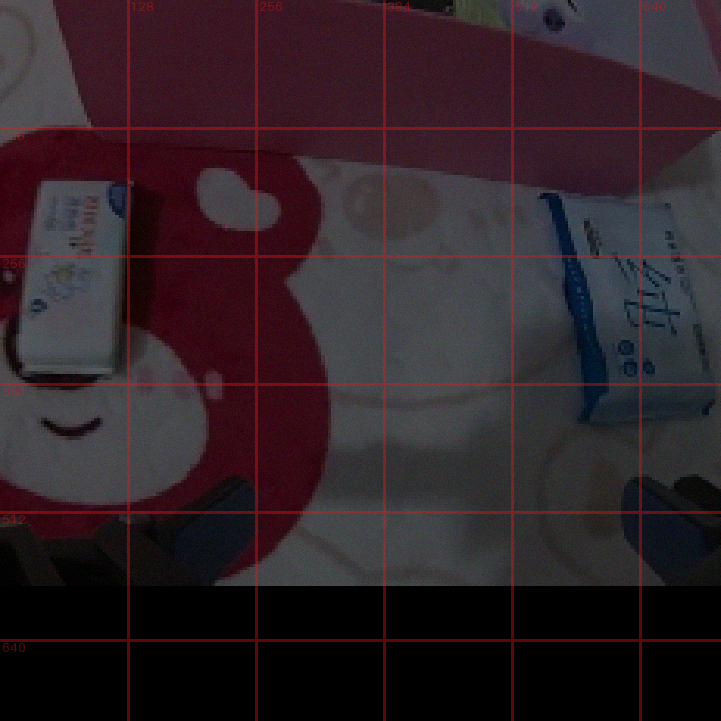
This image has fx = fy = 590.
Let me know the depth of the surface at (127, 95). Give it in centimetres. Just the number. 22.6
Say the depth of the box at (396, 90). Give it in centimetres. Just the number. 22.6
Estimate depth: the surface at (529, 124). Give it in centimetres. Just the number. 24.3
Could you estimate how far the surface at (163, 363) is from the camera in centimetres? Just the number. 23.3
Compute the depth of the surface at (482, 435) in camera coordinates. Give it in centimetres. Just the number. 24.9
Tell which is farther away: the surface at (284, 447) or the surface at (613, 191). surface at (613, 191)
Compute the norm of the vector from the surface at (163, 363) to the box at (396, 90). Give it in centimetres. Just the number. 14.5
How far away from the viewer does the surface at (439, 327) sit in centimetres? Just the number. 26.4
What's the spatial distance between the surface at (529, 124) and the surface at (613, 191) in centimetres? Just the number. 8.7
